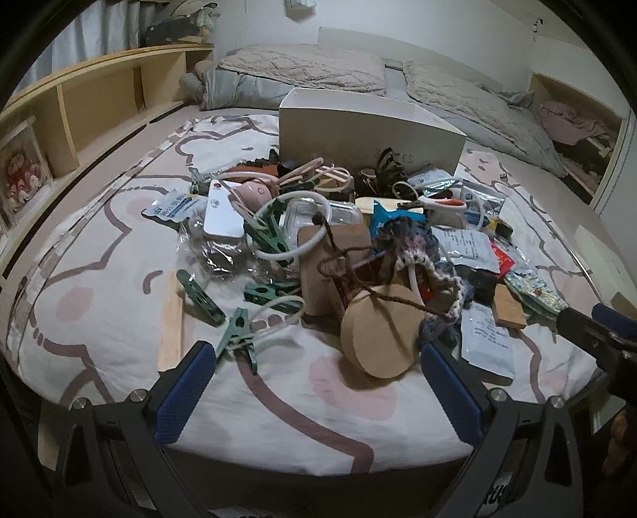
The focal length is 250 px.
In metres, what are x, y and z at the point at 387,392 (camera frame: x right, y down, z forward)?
(0.052, 0.087, 0.159)

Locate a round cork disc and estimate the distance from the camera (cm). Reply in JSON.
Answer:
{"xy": [380, 333], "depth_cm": 15.6}

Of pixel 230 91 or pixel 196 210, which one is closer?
pixel 196 210

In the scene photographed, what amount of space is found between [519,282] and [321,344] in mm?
244

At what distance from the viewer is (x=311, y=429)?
13.9 centimetres

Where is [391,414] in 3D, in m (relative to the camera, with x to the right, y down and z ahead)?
(0.053, 0.100, 0.147)

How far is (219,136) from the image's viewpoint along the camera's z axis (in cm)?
46.8

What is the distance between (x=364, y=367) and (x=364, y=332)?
2.4cm

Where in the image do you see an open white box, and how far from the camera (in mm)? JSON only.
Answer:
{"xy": [370, 136], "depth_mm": 310}

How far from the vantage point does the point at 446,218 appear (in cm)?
25.6

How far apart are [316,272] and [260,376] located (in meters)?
0.092

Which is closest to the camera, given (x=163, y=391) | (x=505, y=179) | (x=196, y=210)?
(x=163, y=391)

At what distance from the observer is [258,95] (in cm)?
71.7

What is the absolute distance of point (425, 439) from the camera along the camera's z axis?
5.17 inches

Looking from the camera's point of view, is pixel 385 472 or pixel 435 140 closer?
pixel 385 472

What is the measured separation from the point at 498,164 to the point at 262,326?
0.821 metres

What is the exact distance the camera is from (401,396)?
156mm

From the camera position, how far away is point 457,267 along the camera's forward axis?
0.223 meters

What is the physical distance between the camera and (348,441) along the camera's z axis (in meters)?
0.134
